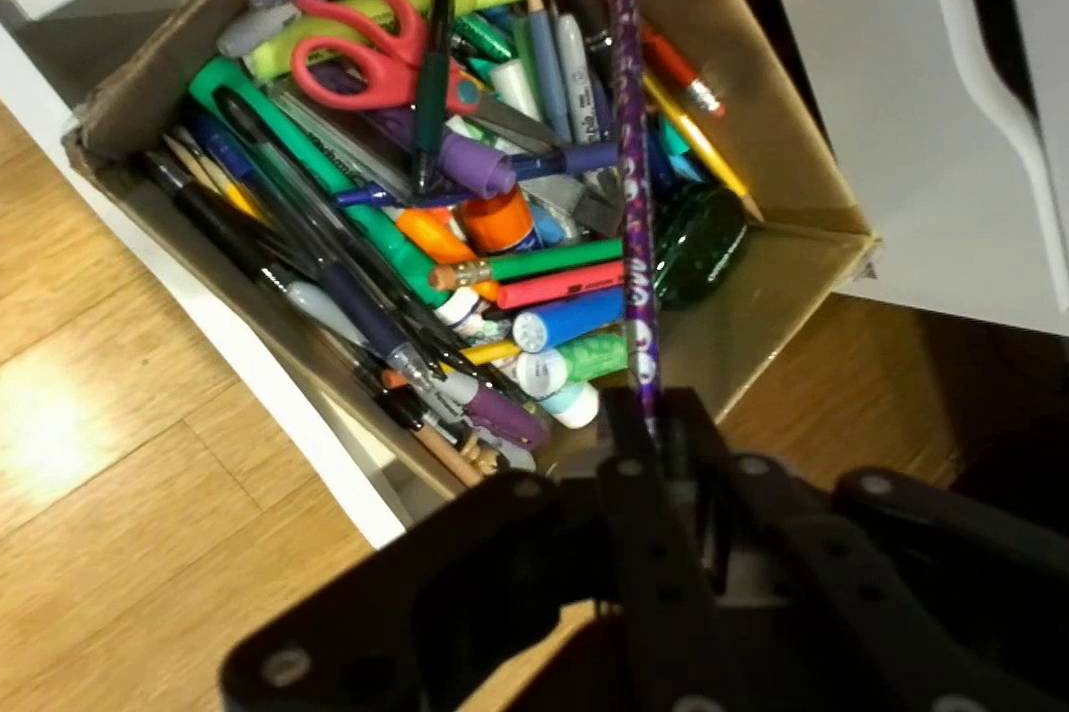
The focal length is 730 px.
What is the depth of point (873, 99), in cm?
35.0
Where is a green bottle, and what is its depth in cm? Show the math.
Position in the image: (700, 230)
Opposite edges: (698, 302), (702, 185)
Apparent size = √((702 − 698)² + (302 − 185)²) = 117 px
Physical size ≈ 5.5 cm
Distance from the camera = focal length × physical size / apparent size = 730 × 5.5 / 117 = 34.3 cm
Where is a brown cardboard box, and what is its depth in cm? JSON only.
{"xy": [723, 338], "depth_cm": 33.5}
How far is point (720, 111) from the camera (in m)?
0.311
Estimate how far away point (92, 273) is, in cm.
69.5
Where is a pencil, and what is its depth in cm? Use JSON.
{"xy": [669, 108], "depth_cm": 32.3}
